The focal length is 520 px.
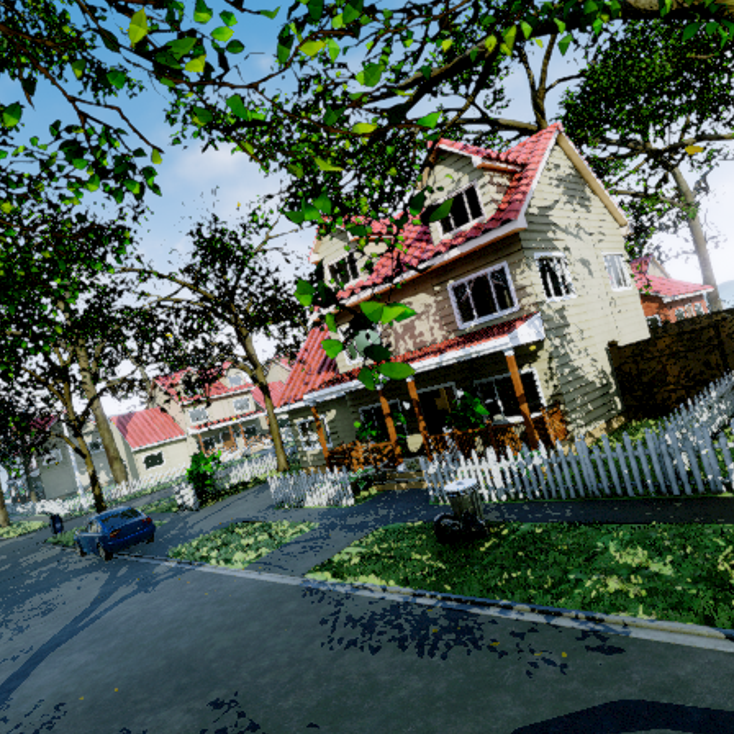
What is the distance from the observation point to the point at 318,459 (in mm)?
22881

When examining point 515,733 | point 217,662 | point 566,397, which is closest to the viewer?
point 515,733

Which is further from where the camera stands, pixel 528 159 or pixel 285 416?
pixel 285 416

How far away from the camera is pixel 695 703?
4.61 meters

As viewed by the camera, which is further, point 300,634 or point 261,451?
point 261,451

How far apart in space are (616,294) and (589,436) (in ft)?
20.5

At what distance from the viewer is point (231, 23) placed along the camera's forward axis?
11.4 feet

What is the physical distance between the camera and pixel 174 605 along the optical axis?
10.4 metres

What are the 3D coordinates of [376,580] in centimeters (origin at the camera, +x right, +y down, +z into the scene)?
(13, 373, 900)

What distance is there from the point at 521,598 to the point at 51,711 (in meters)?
6.85

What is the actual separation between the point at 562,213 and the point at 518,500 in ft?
31.6

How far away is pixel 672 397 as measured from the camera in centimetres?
1594

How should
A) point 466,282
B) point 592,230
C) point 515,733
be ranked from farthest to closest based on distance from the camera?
1. point 592,230
2. point 466,282
3. point 515,733

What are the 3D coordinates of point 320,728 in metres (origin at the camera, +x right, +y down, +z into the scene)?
(-0.50, 3.80, 5.32)

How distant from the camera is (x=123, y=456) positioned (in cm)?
4683

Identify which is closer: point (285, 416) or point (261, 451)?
point (261, 451)

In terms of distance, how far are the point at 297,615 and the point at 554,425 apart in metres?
8.60

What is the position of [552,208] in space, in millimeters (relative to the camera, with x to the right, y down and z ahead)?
(5488, -4690, 16457)

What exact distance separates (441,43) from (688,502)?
8176 mm

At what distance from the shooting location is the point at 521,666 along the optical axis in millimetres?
5683

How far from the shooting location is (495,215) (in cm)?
1476

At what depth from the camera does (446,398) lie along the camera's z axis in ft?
79.2

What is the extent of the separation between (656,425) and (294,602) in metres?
11.2
